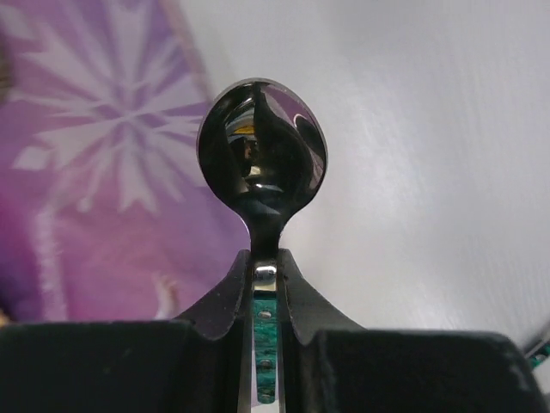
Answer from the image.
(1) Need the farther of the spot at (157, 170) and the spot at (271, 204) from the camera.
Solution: The spot at (157, 170).
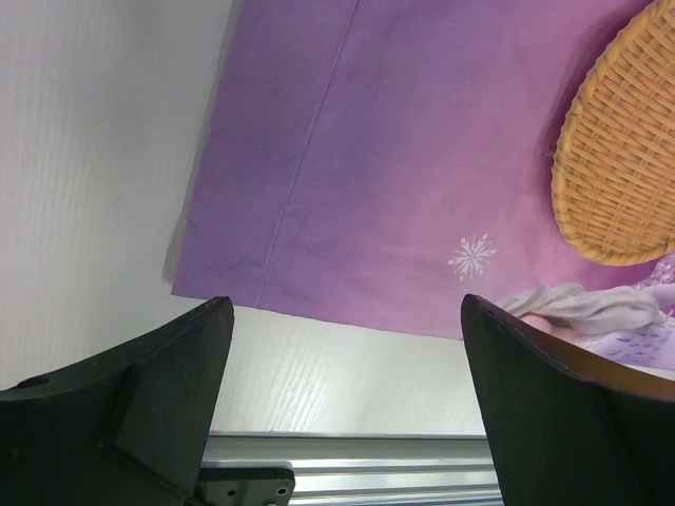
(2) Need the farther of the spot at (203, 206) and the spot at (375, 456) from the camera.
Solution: The spot at (375, 456).
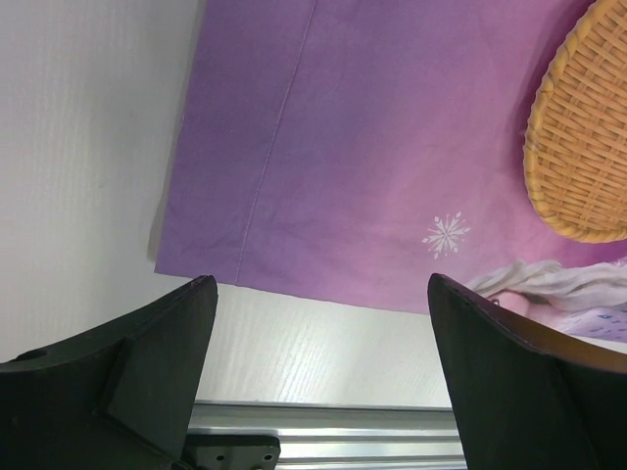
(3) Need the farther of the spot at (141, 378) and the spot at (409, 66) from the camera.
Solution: The spot at (409, 66).
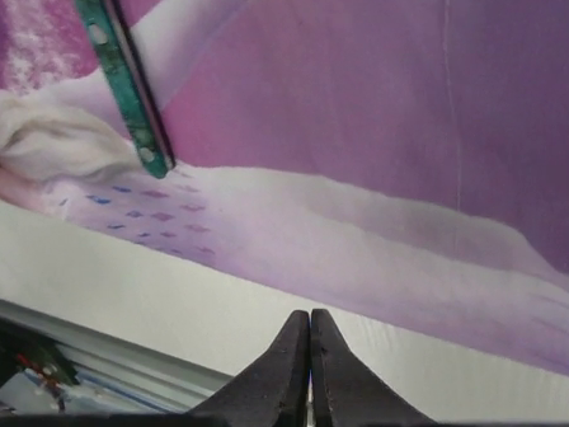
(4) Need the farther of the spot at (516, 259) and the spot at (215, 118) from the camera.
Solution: The spot at (215, 118).
